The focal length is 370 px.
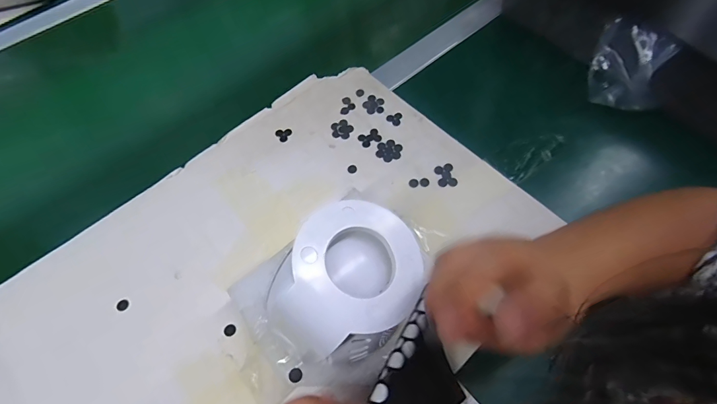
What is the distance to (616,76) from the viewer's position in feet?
1.320

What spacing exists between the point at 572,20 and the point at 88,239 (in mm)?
598

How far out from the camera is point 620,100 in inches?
16.27

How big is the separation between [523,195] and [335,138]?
0.219 metres

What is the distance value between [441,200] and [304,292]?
21.1 centimetres

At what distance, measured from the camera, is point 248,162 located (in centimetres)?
42.0

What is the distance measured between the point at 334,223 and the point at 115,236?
0.270 metres

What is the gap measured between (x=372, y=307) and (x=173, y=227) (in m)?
0.257

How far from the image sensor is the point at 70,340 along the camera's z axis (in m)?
0.343

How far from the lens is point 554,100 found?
496 millimetres

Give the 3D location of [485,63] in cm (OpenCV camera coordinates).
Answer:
(19.6, -21.4, 55.7)

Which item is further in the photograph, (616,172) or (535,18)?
(535,18)

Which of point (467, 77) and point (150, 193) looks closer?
point (150, 193)

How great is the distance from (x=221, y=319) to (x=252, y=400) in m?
0.076

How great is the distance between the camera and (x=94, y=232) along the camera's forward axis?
1.269ft

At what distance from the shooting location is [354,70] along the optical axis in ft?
1.535

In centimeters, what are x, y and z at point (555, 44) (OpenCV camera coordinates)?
(25.9, -20.7, 47.1)

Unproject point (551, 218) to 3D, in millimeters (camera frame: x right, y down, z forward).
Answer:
(197, 16, 367)

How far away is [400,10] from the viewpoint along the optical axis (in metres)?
1.462

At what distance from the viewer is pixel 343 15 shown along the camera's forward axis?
37.93 inches

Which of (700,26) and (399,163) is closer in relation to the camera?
(399,163)

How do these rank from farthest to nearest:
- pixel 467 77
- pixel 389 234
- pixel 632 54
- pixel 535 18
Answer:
pixel 467 77 > pixel 535 18 > pixel 632 54 > pixel 389 234

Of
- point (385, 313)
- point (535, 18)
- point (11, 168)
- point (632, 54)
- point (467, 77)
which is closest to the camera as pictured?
point (385, 313)
